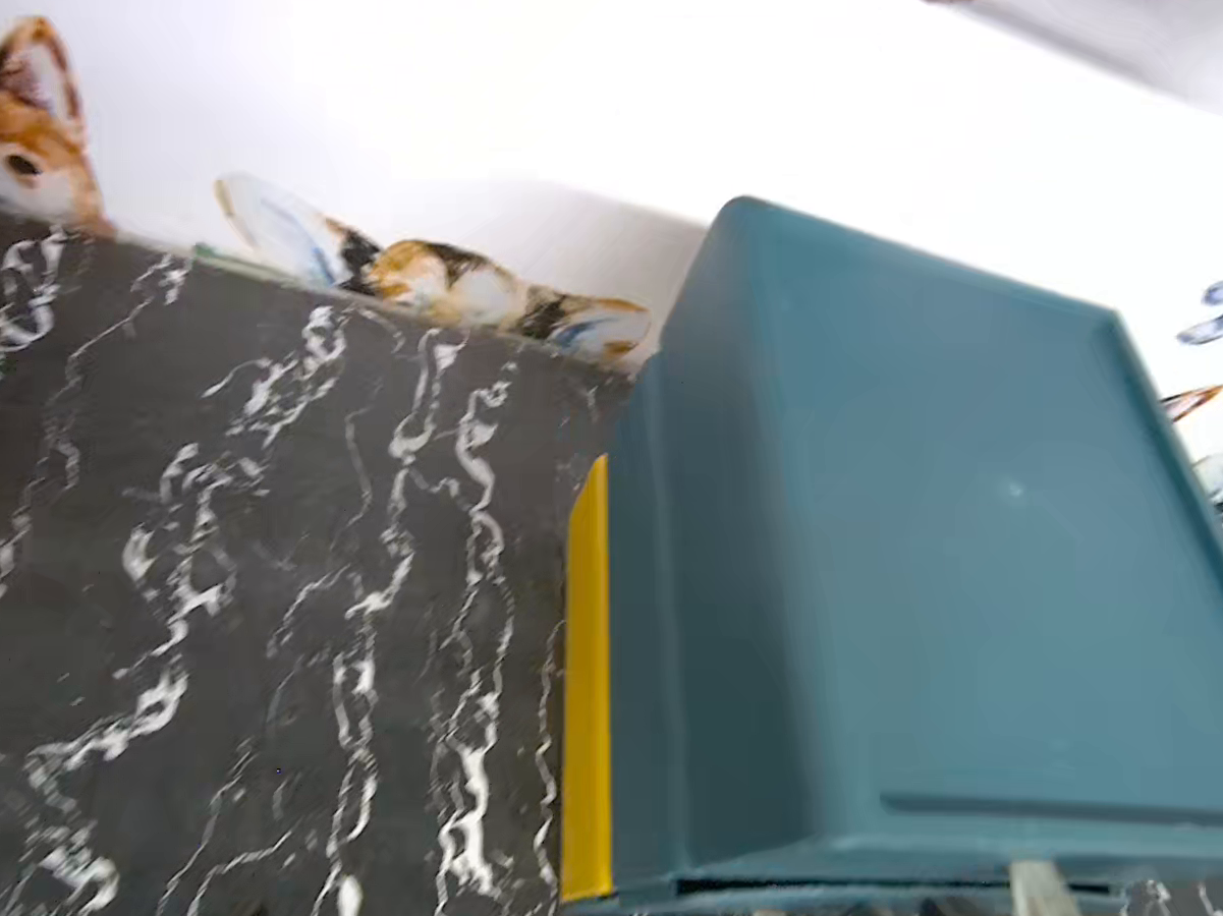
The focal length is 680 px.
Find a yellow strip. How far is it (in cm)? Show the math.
Pixel: (587, 693)
Opposite edges: (586, 477), (586, 899)
Size in pixels = 899 - 477 = 422 px
Actual size ≈ 20.2 cm
Depth = focal length * actual size / size in pixels = 680 * 20.2 / 422 = 32.5 cm
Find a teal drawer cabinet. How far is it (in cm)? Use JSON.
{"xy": [943, 586], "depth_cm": 19.0}
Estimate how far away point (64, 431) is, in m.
0.360
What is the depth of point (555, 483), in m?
0.439
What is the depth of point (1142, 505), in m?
0.235
